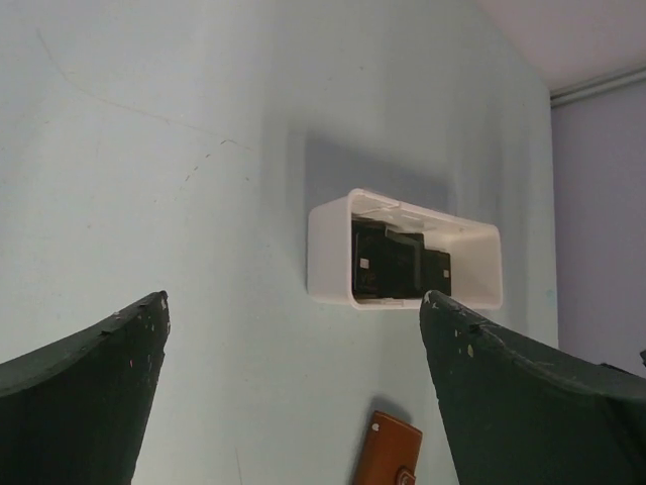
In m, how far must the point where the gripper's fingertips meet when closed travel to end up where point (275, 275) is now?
0.218

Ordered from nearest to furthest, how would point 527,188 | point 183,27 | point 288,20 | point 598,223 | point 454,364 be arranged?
point 454,364 < point 183,27 < point 288,20 < point 527,188 < point 598,223

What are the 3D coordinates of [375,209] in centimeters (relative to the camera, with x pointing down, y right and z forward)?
(-3.0, 4.8, 40.2)

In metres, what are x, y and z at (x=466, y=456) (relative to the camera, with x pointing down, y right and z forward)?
(0.053, 0.035, 0.109)

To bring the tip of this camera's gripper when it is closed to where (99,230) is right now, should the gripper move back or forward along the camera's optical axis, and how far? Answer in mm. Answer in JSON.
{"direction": "forward", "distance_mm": 119}

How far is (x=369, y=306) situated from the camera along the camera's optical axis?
0.361 meters

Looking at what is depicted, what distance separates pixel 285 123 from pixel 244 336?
7.43 inches

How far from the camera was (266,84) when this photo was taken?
0.376 metres

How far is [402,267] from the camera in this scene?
1.457 feet

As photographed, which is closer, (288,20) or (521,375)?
(521,375)

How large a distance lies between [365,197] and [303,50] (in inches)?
6.43

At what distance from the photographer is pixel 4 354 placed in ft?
0.744

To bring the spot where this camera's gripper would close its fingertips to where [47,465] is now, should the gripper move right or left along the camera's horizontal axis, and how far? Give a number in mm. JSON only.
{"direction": "left", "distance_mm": 38}

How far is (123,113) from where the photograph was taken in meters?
0.284

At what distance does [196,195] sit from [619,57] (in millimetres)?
869

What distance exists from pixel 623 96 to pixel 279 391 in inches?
35.39

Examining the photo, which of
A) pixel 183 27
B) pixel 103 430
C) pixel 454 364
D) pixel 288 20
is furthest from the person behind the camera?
pixel 288 20

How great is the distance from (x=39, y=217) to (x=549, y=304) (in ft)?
2.653

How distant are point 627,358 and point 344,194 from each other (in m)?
0.667

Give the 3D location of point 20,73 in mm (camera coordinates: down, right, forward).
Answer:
(-100, -178, 243)

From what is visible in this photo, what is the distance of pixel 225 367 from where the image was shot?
324mm

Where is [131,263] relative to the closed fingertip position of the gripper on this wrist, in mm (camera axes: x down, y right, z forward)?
(-6, -116, 132)

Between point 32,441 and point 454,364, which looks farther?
point 454,364

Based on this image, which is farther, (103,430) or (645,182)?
(645,182)

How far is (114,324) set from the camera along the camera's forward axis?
0.105 metres

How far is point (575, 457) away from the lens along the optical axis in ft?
0.222

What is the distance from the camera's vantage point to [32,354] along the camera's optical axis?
0.284ft
